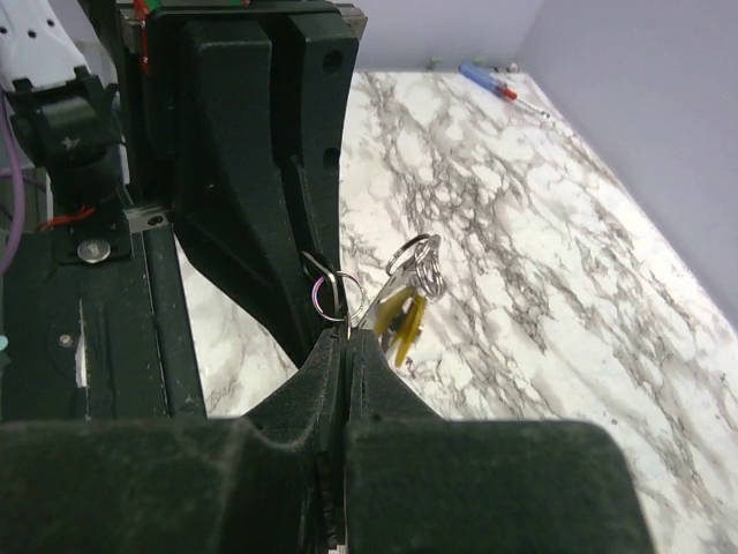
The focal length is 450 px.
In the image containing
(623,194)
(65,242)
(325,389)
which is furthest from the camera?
(623,194)

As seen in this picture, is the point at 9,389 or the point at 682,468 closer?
the point at 9,389

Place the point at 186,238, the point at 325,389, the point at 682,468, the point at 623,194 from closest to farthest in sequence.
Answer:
the point at 325,389, the point at 186,238, the point at 682,468, the point at 623,194

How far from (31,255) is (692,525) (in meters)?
0.727

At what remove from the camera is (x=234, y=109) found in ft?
0.423

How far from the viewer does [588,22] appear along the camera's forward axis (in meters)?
0.783

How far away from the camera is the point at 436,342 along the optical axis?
1.669 feet

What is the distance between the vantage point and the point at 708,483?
49.0 cm

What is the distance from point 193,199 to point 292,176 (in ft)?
0.134

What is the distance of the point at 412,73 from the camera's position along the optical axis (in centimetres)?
80.6

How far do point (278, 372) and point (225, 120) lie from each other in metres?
0.349

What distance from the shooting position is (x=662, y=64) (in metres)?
0.684

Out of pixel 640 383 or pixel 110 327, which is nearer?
pixel 110 327

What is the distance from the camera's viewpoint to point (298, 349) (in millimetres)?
173

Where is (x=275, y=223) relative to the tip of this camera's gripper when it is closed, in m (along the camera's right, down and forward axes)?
(-0.027, -0.039, 0.003)

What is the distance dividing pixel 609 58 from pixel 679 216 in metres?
0.295

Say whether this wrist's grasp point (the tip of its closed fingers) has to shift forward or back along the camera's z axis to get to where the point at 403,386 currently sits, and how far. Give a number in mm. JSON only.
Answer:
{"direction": "back", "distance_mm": 56}

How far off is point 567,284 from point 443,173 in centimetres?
23.7

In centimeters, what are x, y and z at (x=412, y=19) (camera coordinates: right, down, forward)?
(7.0, -46.2, 79.3)

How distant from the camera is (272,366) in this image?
1.472 feet

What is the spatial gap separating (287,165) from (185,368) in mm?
338

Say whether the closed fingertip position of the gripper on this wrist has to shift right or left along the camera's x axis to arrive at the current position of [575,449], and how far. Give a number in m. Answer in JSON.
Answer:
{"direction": "right", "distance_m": 0.020}

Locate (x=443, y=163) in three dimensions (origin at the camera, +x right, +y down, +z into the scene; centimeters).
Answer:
(10.7, -17.7, 68.5)

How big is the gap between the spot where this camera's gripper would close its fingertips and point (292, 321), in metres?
0.030

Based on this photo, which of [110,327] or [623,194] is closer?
[110,327]

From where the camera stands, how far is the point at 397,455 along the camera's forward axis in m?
0.031

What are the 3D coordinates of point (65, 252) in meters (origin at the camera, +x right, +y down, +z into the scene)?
(-0.315, -0.029, 0.459)
